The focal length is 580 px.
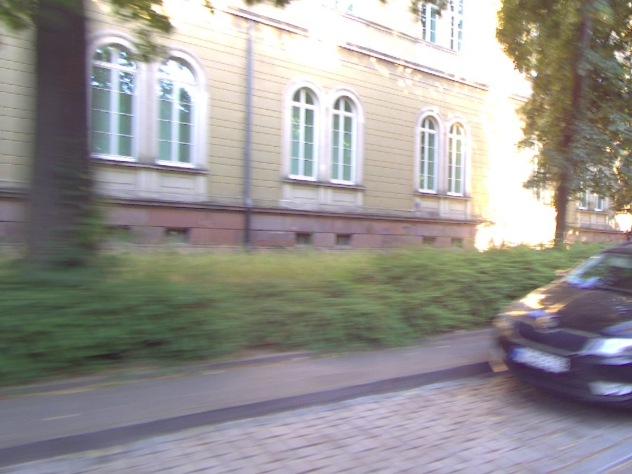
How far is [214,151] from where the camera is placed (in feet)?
63.0

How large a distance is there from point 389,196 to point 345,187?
2.22 metres

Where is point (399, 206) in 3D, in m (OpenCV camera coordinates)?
(3.45, -1.23, 23.58)

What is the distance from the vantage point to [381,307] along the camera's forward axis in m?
6.57

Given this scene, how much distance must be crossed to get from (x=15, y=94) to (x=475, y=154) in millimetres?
17843

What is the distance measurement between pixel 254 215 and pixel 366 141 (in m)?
5.64

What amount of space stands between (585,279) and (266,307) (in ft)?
11.4

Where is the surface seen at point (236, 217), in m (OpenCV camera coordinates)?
(-2.52, -0.62, 19.50)

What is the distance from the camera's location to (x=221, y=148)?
63.5ft

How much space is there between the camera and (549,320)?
15.9 feet

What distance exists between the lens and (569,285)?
18.6 ft

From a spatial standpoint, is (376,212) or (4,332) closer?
(4,332)

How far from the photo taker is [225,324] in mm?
5410

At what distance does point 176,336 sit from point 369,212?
17493 mm

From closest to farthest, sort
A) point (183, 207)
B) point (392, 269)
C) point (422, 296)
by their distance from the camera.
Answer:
point (422, 296) < point (392, 269) < point (183, 207)

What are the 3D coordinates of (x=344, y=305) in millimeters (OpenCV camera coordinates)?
(325, 721, 6360)

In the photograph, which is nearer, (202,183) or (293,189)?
(202,183)

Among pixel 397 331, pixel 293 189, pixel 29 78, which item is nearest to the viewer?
pixel 29 78

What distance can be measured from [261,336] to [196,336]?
926mm

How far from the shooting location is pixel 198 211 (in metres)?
18.8

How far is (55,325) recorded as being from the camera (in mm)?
4774

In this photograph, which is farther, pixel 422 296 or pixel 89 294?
pixel 422 296

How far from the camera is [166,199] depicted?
18.3 meters
